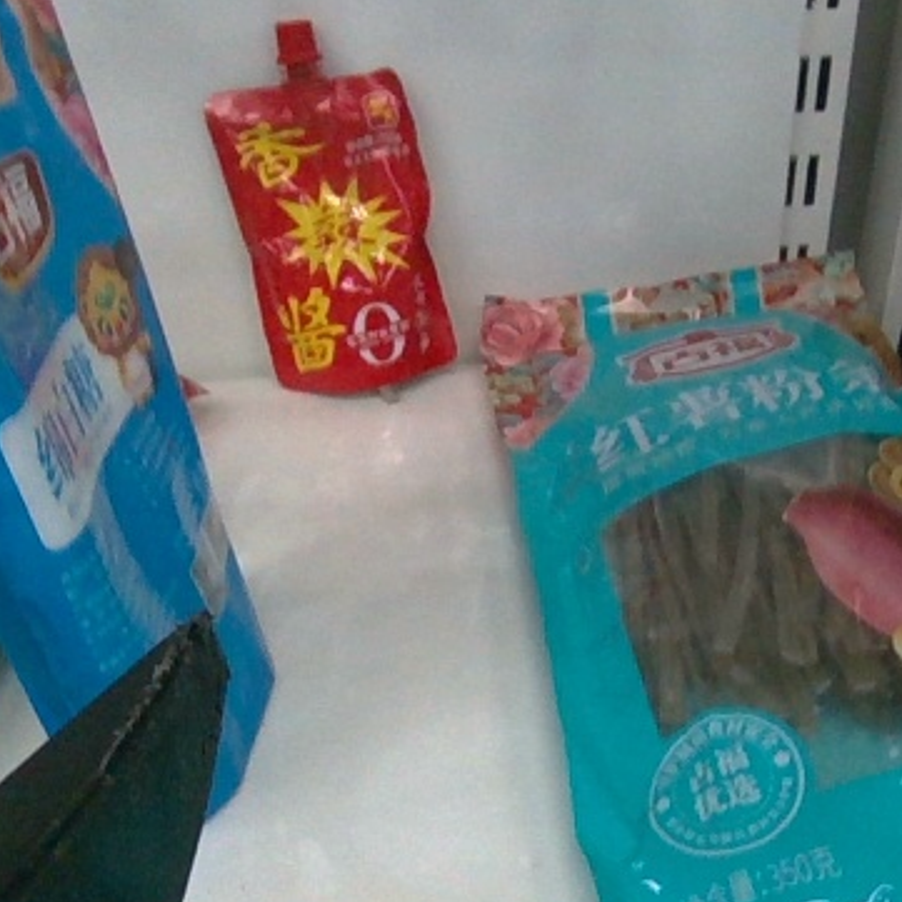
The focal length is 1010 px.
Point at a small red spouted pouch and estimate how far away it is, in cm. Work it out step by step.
Position in the image: (326, 176)
Endpoints: (282, 23), (384, 389)
Span in pixels = √((384 − 282)² + (389 − 23)²) = 380 px
Actual span ≈ 17.5 cm
Distance from the camera = focal length × actual span ÷ span in pixels = 1010 × 17.5 ÷ 380 = 46.5 cm
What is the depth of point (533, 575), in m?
0.38
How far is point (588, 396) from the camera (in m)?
0.46
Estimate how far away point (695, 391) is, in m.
0.42
